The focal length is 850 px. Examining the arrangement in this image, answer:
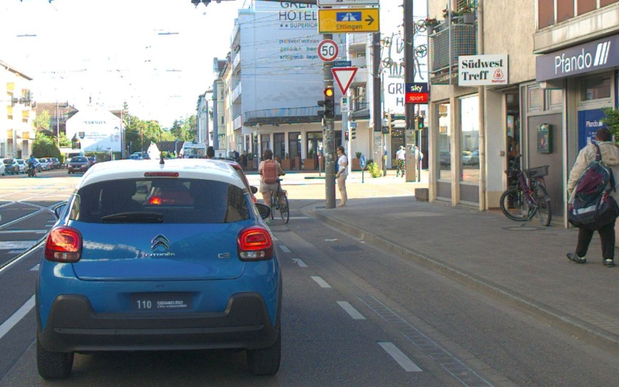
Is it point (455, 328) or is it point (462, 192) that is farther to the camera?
point (462, 192)

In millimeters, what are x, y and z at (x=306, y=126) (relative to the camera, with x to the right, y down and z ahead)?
(-247, -5292, 70573)

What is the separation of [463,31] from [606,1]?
6808mm

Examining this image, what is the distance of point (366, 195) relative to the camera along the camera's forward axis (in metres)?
30.0

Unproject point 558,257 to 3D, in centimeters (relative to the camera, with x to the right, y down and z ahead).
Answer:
(319, 78, 1124)

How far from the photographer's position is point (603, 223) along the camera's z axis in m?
10.2

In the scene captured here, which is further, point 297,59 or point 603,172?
point 297,59

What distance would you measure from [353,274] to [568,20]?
18.4ft

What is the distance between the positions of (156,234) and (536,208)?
11.8 m

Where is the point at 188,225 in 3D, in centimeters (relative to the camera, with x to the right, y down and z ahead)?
(-80, 20, 560)

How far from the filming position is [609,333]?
7.01m

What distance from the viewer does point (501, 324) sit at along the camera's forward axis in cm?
789

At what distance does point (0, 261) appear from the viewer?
39.7 ft

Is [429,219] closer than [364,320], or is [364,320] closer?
[364,320]

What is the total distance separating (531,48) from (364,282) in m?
7.90

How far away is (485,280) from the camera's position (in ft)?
32.2

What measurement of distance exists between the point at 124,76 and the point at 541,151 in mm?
30219

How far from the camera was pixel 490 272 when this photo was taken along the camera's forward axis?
1031 cm

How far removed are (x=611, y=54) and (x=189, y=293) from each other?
931cm

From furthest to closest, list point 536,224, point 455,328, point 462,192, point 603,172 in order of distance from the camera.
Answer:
point 462,192 > point 536,224 > point 603,172 > point 455,328

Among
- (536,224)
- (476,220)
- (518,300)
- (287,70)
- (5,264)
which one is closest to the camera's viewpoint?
(518,300)

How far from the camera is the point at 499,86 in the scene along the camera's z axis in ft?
60.9

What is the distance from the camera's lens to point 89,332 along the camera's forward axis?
17.5 feet
